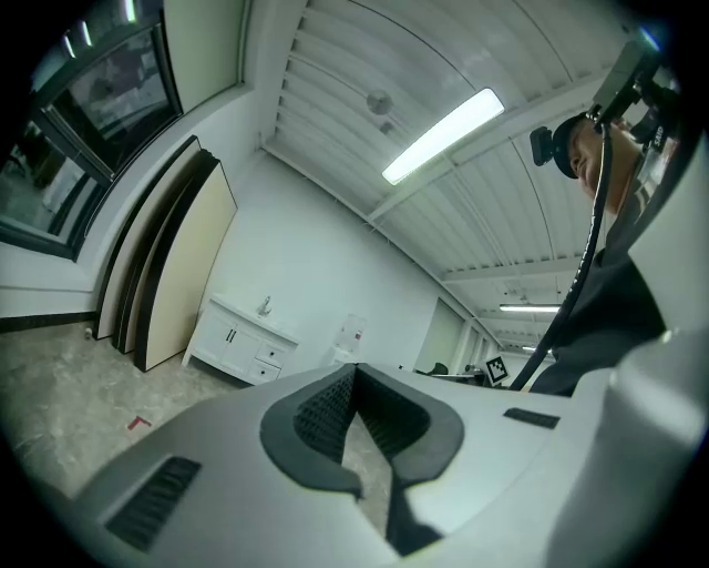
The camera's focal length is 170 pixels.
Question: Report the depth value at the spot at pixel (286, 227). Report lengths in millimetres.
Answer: 2146 mm.

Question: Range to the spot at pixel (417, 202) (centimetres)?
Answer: 207.2 cm.

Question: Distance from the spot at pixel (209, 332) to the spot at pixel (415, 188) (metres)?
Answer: 2.593 m.

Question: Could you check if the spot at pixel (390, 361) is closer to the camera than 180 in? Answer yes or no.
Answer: Yes.

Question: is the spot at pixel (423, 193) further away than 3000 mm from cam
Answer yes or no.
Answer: No.

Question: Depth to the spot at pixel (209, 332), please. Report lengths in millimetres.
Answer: 1289 mm.

